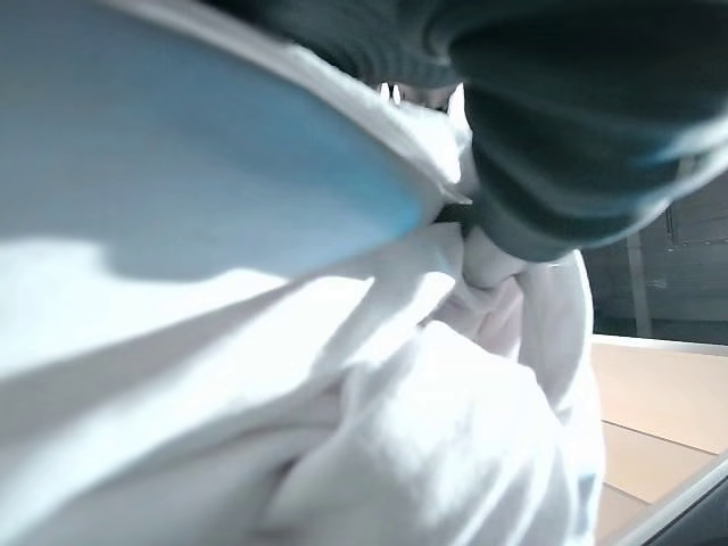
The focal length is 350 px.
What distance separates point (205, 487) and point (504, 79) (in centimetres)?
10.2

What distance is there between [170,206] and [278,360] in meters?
0.043

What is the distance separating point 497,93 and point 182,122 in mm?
68

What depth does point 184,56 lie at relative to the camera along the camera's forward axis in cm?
7.8

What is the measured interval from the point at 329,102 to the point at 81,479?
10.0 centimetres

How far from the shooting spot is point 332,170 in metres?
0.094

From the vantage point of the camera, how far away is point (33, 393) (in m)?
0.068

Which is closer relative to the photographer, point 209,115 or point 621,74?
point 621,74

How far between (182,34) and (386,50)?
0.147 feet

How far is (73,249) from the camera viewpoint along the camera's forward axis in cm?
7.2

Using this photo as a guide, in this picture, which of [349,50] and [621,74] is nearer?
[621,74]

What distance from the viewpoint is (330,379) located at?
0.089 m

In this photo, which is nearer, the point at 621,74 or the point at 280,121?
the point at 621,74

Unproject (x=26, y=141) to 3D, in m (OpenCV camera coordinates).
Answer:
(-0.066, -0.029, 0.067)

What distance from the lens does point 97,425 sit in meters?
0.072

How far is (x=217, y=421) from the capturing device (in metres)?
0.080

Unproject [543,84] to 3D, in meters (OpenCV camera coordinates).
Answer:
(0.029, -0.036, 0.061)

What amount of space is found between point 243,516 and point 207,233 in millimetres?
67

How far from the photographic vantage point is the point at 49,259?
0.070 meters

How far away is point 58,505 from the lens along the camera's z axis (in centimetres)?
7.0

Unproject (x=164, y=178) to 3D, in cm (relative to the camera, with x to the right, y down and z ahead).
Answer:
(-4.7, -2.6, 8.1)
